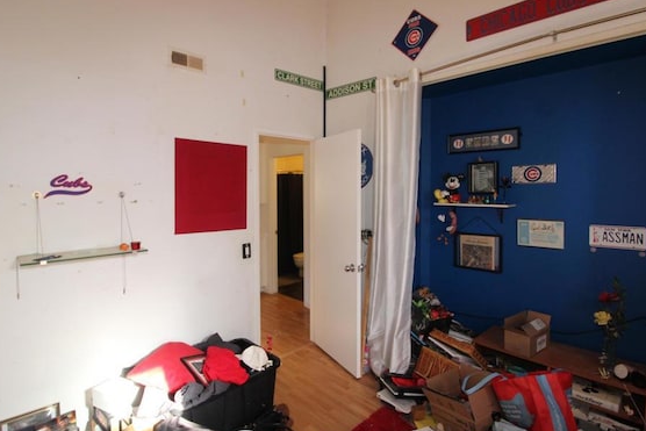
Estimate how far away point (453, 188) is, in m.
2.99
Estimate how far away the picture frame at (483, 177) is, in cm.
285.9
